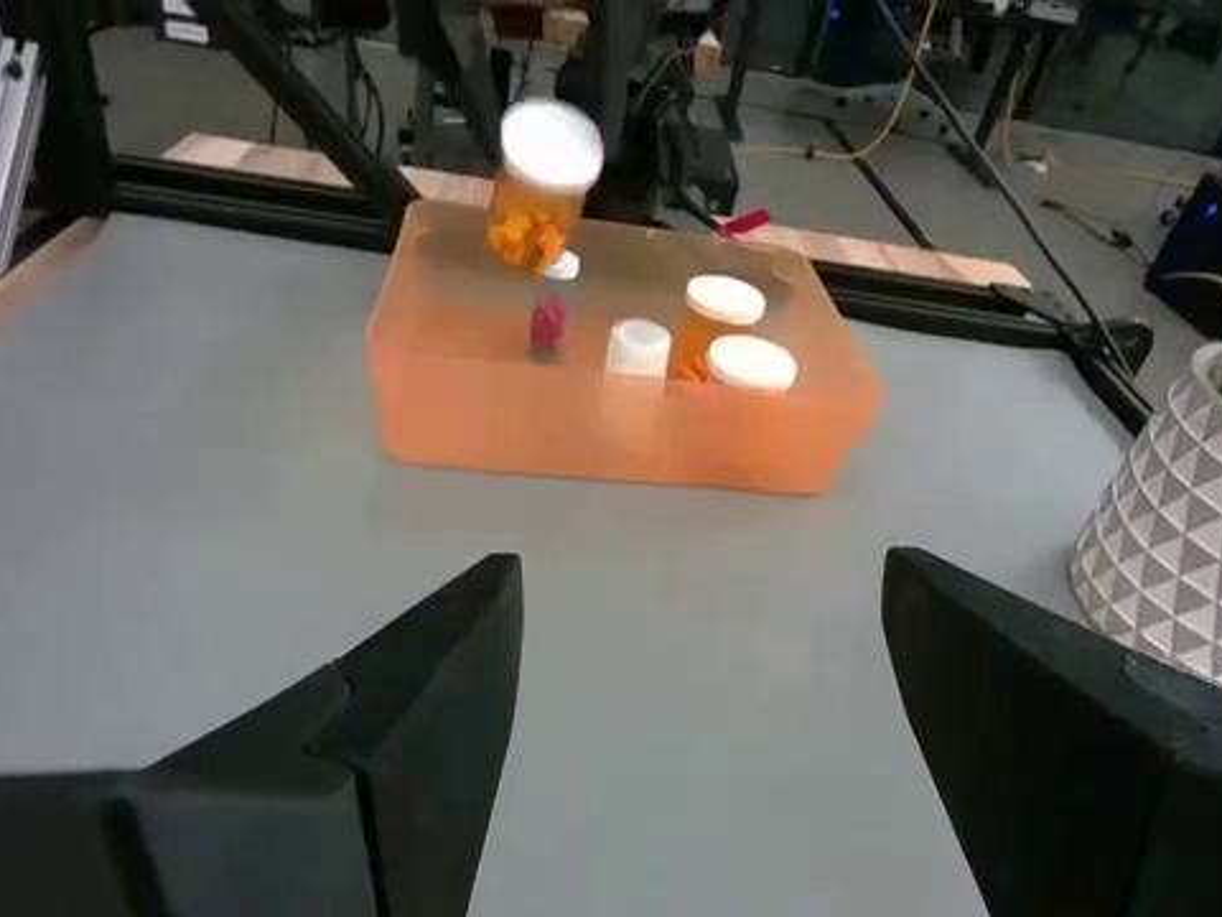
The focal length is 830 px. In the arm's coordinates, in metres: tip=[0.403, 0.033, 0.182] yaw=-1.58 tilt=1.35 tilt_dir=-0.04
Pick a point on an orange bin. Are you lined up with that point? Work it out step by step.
Orange bin: pixel (484, 411)
Going straight down, the gripper lands: below the picture
Error right in the picture ≈ -0.062 m
Error up in the picture ≈ 0.250 m
Picture right, in the arm's axes = (cos(yaw), sin(yaw)) = (cos(-1.58), sin(-1.58)) = (-0.009, -1.000)
Picture up, in the arm's axes = (-sin(yaw), cos(yaw)) = (1.000, -0.009)
Move = error right * picture right + error up * picture up = -0.062 * (-0.009, -1.000) + 0.250 * (1.000, -0.009) = (0.251, 0.060) m
Goal = tip + move = (0.403, 0.033) + (0.251, 0.060) = (0.654, 0.093) m
Distance to move = sqrt(0.251^2 + 0.060^2) = 0.258 m
Lined up (within 0.02 m)? 0.258 >= 0.02, so no
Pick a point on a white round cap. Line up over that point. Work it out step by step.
White round cap: pixel (553, 151)
Going straight down, the gripper lands: below the picture
Error right in the picture ≈ -0.045 m
Error up in the picture ≈ 0.264 m
Picture right, in the arm's axes = (cos(yaw), sin(yaw)) = (cos(-1.58), sin(-1.58)) = (-0.009, -1.000)
Picture up, in the arm's axes = (-sin(yaw), cos(yaw)) = (1.000, -0.009)
Move = error right * picture right + error up * picture up = -0.045 * (-0.009, -1.000) + 0.264 * (1.000, -0.009) = (0.264, 0.043) m
Goal = tip + move = (0.403, 0.033) + (0.264, 0.043) = (0.667, 0.076) m
Distance to move = sqrt(0.264^2 + 0.043^2) = 0.267 m
Already lined up (within 0.02 m)? 0.267 >= 0.02, so no
